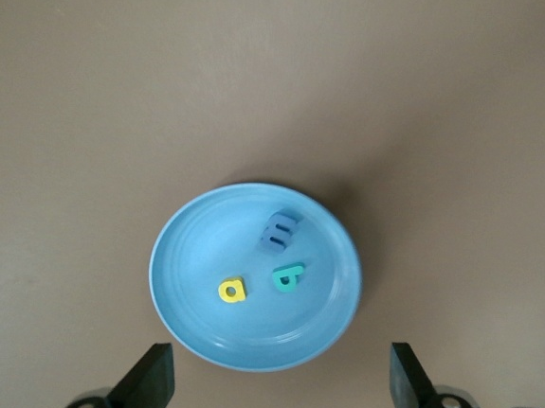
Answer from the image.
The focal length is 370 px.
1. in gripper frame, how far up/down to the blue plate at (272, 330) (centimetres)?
down 8.1
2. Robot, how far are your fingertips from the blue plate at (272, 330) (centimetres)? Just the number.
23.0
